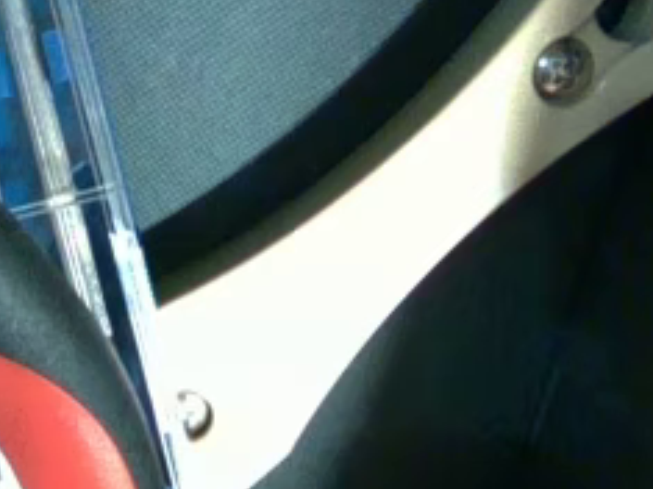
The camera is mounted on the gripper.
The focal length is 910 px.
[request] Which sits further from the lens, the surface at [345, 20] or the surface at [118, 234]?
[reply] The surface at [345, 20].
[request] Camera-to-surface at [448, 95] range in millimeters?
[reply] 138 millimetres.
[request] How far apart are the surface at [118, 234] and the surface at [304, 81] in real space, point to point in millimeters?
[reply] 41 millimetres.
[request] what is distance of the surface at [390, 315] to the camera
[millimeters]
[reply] 157 millimetres.
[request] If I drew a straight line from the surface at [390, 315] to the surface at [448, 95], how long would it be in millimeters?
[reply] 39 millimetres.
